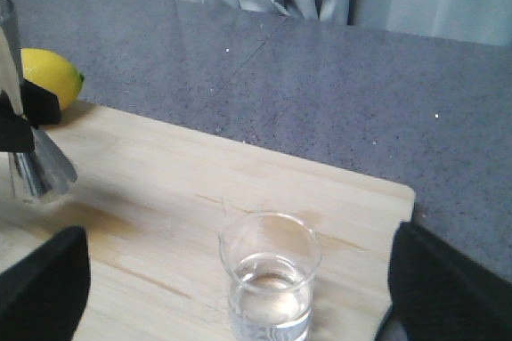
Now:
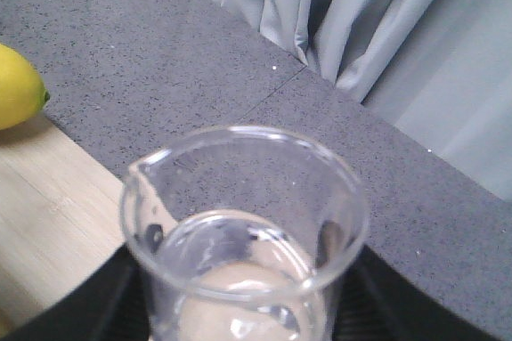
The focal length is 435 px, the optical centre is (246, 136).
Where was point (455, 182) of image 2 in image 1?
[453, 48]
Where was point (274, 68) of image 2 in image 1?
[261, 26]
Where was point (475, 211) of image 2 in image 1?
[479, 61]
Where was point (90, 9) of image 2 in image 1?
[99, 37]
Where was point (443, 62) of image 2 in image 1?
out of view
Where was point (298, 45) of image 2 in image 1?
[275, 1]
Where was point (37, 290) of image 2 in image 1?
[118, 192]
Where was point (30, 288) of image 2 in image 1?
[113, 192]
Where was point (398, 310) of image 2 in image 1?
on the gripper
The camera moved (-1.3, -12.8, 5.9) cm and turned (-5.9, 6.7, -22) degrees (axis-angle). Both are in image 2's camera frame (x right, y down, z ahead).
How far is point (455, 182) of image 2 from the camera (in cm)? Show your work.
Match in image 1: (453, 48)
Lens distortion: small
With the camera's turn undone = (453, 48) rotated by (5.9, -6.7, 22) degrees = (423, 80)
Shift in y = 80 - 182 = -102 px
Pixels from centre = 80 - 136 = -56 px
Depth = (focal length · move down - pixels from centre · move ahead) / shift = (435 · (-12.8) - (-56) · 5.9) / (-102) = (-5568 - (-330.4)) / (-102) = -5237.6 / (-102) = 51.3 cm
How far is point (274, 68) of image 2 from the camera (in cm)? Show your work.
Match in image 1: (261, 26)
Lens distortion: small
With the camera's turn undone = (261, 26) rotated by (5.9, -6.7, 22) degrees = (261, -17)
Shift in y = -17 - 68 = -85 px
Pixels from centre = -17 - 136 = -153 px
Depth = (focal length · move down - pixels from centre · move ahead) / shift = (435 · (-12.8) - (-153) · 5.9) / (-85) = (-5568 - (-902.7)) / (-85) = -4665.3 / (-85) = 54.9 cm
